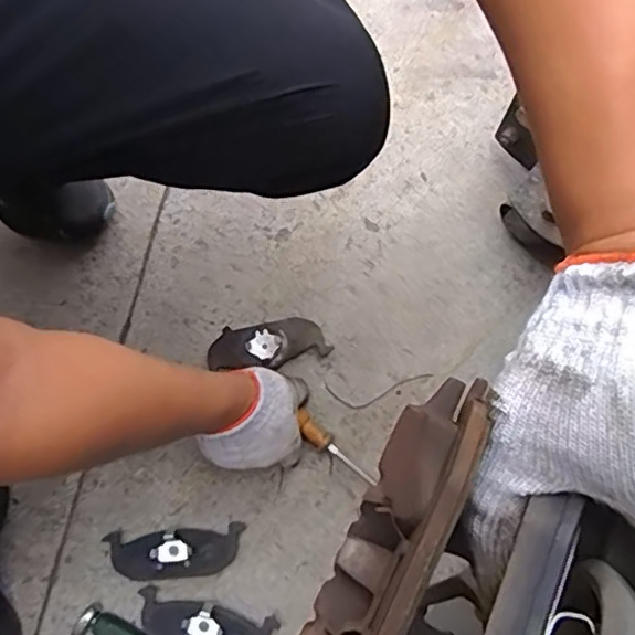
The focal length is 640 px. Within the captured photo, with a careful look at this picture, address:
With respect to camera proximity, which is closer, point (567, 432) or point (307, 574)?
point (567, 432)

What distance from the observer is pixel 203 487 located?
0.704 meters

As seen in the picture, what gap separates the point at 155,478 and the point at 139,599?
0.395ft

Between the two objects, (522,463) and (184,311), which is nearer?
(522,463)

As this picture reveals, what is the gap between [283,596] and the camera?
0.678m

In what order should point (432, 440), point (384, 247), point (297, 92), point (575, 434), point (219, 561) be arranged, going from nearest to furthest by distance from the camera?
point (575, 434)
point (432, 440)
point (297, 92)
point (219, 561)
point (384, 247)

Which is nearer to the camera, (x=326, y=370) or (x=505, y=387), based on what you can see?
(x=505, y=387)

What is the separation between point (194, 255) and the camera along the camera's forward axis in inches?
29.81

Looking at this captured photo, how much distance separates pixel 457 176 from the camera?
773 mm

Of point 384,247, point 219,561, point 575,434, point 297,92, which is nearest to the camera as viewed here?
point 575,434

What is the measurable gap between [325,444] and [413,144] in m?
0.377

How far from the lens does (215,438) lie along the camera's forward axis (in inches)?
24.08

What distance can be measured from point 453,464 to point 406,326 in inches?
21.59

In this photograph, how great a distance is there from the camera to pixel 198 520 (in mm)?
699

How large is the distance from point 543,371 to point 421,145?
2.069 ft

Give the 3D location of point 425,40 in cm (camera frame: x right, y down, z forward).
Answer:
(14.0, -35.8, 81.2)

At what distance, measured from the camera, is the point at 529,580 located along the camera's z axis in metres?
0.193

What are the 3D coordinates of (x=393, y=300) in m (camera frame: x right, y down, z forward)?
(0.088, -0.019, 0.744)

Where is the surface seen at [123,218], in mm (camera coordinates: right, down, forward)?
(-231, -118, 769)

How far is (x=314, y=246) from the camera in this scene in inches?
29.71

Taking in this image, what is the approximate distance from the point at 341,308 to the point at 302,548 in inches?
10.28

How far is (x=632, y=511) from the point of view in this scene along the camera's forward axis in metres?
0.183

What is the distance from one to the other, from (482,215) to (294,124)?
1.286ft
